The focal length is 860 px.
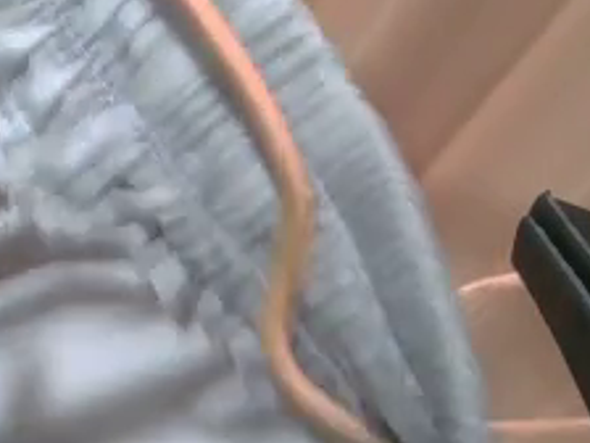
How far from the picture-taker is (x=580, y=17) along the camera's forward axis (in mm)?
499

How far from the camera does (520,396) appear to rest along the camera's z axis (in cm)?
61.3

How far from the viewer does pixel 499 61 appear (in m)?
0.526

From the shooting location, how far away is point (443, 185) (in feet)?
1.884

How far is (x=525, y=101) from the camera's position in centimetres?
52.9
